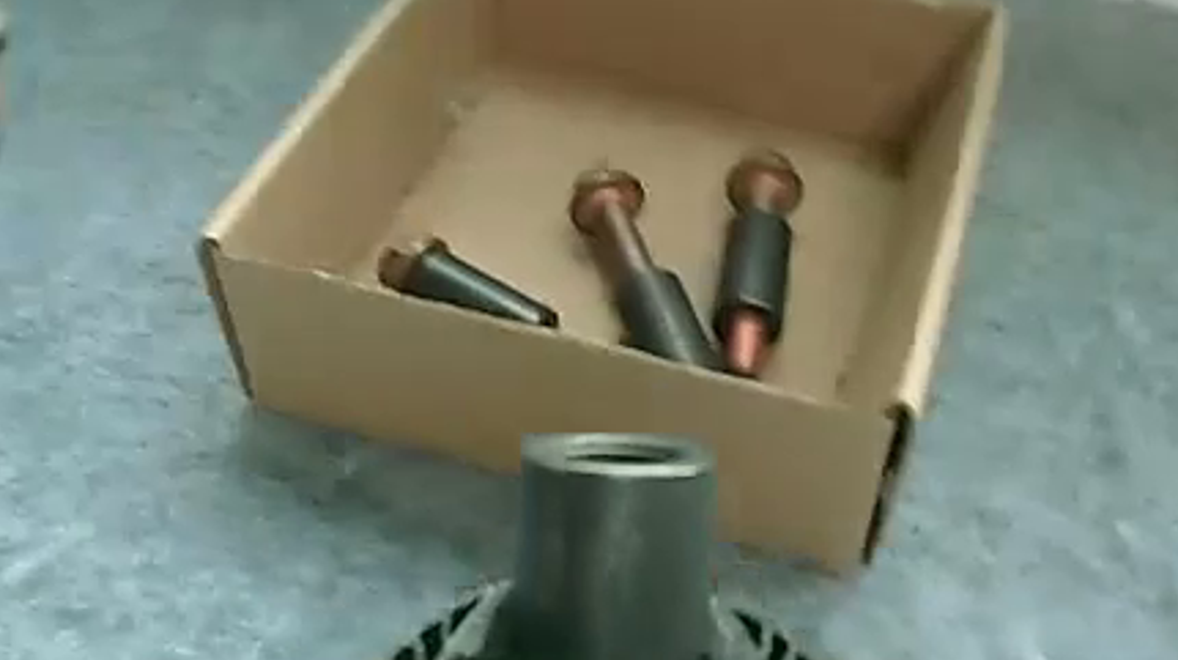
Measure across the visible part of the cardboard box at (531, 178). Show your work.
True size ≈ 15.5 cm
Endpoints: (299, 112), (950, 297)
Size in pixels = √((950 - 299)² + (297 - 112)²) = 677 px
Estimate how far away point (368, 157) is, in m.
0.317
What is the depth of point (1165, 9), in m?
0.430
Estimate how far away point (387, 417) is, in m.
0.282
